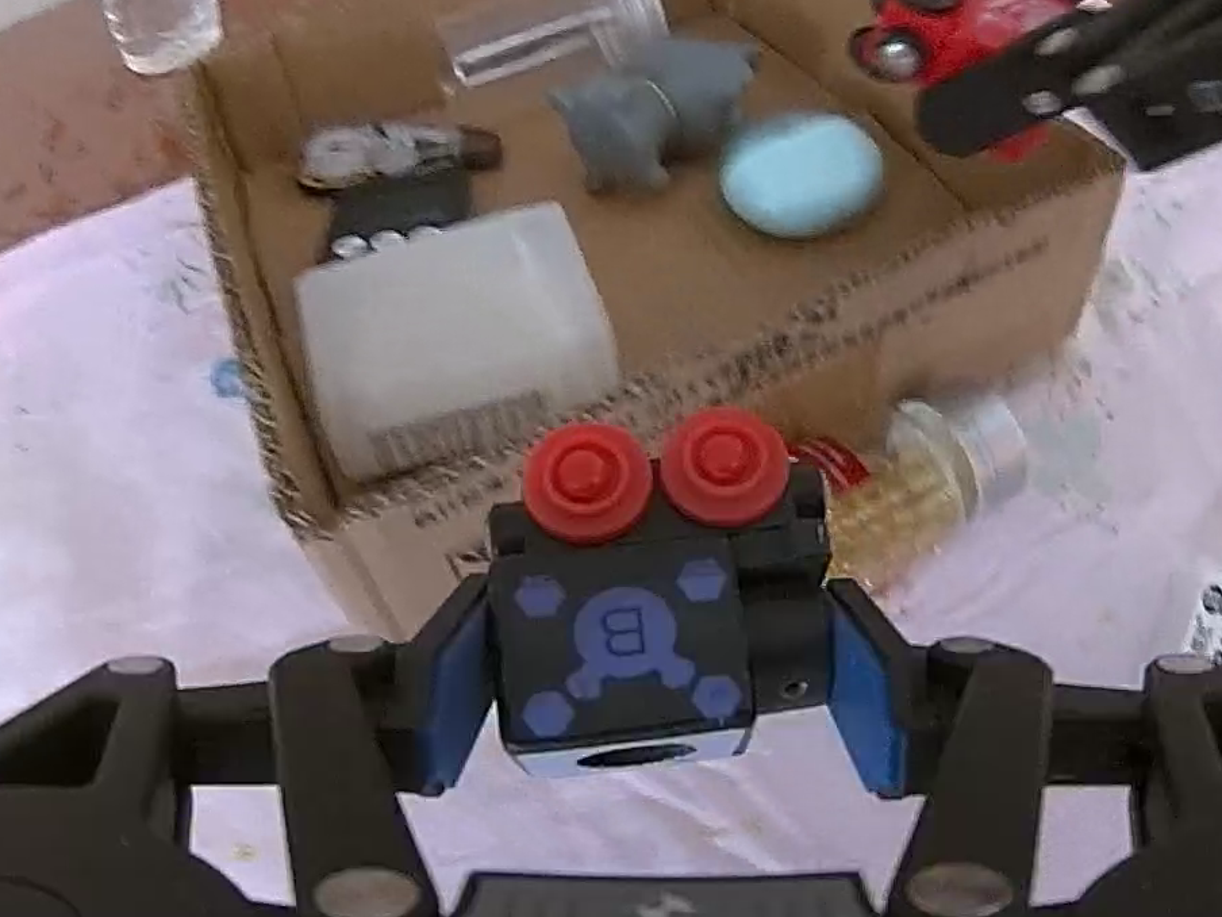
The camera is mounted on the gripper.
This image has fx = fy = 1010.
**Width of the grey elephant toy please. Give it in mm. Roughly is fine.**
41

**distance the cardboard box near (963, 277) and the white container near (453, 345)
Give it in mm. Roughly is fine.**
137

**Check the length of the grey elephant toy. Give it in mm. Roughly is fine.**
70

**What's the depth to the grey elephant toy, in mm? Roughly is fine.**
351

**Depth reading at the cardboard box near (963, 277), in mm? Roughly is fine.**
261

